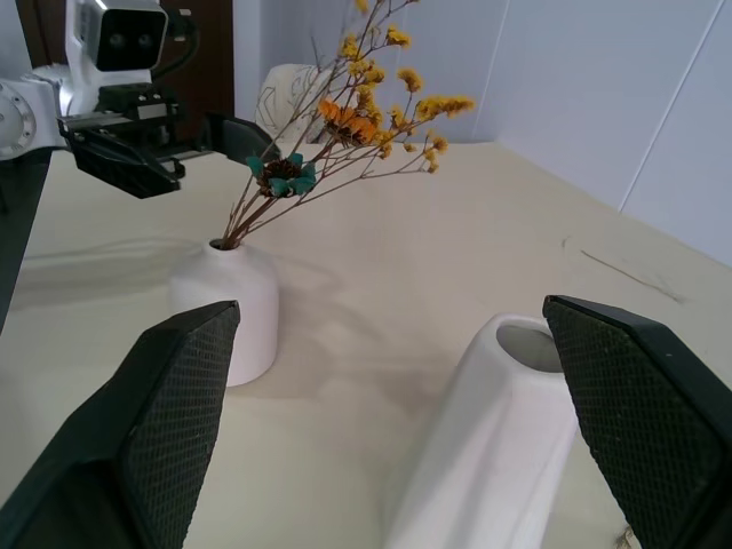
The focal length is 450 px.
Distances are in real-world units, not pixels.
Measured point to point, the spot at pixel 443,411 and the spot at pixel 105,174 are 22.6 cm apart.
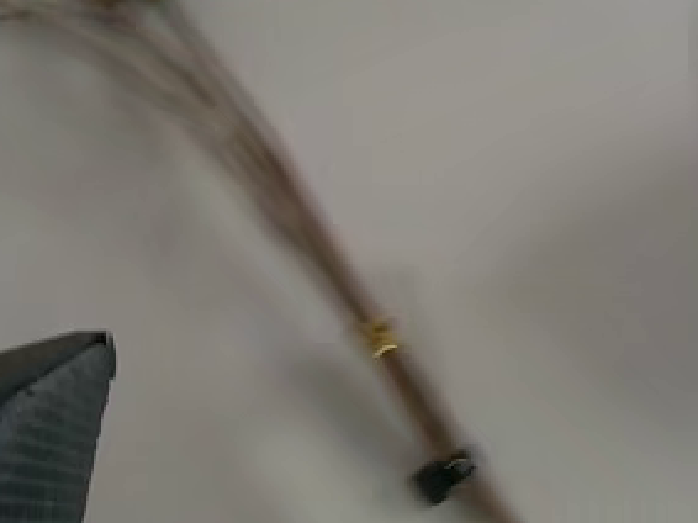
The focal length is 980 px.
Measured point to point, the spot at pixel 302,344 and the spot at pixel 487,312 are 3.6 cm apart.
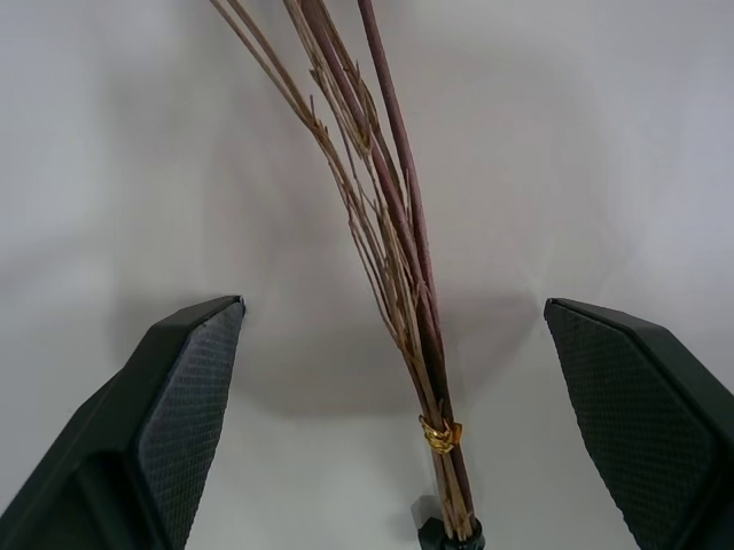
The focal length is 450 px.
Measured point to point, the spot at pixel 192,124 and the spot at pixel 580,88 are 8.3 cm apart.
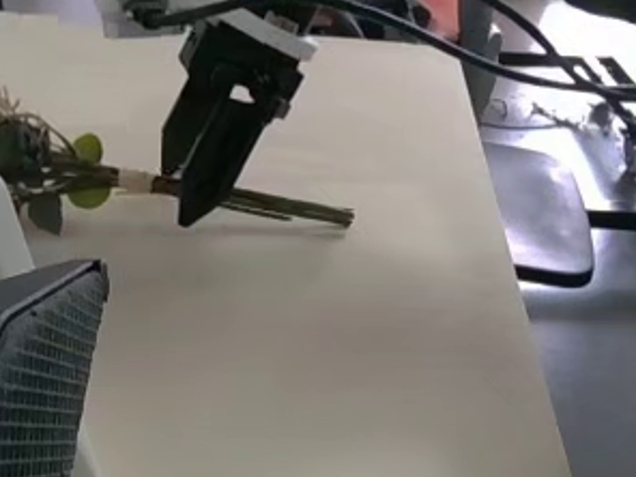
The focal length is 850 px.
Measured point to point, the spot at pixel 33,338 and the spot at pixel 445,321 are 37.0 cm apart.
